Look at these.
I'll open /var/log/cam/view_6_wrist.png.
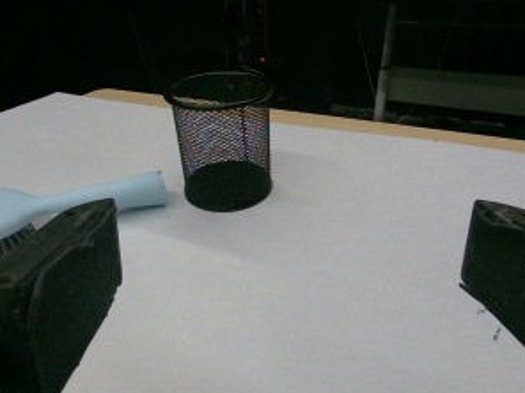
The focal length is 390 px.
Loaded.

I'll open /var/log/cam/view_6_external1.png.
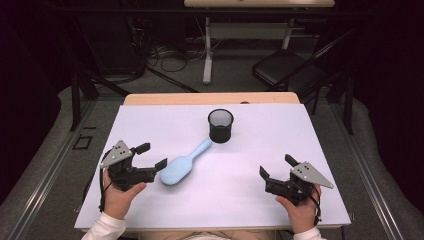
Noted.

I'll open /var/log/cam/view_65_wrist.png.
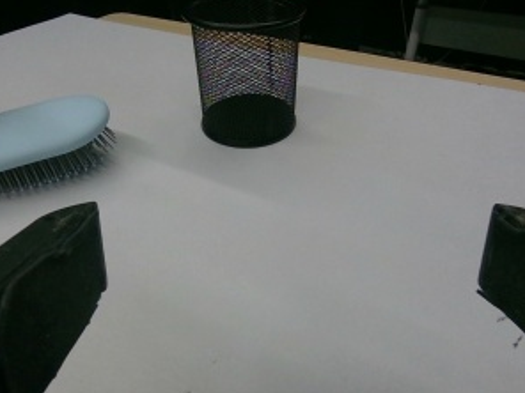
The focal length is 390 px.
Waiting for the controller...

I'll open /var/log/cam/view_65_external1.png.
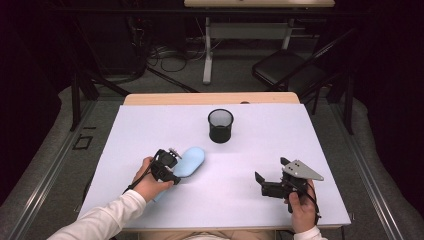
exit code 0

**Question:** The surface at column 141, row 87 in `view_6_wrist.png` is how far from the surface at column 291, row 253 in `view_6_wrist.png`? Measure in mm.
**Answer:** 1581

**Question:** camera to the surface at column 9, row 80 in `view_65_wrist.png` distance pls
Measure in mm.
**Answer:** 417

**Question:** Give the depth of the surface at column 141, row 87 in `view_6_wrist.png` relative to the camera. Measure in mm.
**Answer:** 1672

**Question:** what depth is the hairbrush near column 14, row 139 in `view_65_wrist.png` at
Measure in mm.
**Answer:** 264

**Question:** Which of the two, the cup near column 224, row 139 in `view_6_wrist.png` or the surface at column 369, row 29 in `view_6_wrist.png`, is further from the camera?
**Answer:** surface at column 369, row 29 in `view_6_wrist.png`

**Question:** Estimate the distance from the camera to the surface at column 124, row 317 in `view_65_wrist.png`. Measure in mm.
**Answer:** 198

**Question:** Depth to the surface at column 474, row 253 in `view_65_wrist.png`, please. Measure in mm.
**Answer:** 227

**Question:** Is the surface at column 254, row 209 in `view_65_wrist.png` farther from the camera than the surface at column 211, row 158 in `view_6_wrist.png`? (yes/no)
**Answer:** no

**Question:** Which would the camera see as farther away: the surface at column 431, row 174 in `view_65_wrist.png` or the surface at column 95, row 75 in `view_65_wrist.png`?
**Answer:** surface at column 95, row 75 in `view_65_wrist.png`

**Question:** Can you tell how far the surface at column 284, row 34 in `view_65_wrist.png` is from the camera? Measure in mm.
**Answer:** 263

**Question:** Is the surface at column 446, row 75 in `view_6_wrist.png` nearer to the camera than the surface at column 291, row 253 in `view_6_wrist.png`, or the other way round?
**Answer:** surface at column 291, row 253 in `view_6_wrist.png`

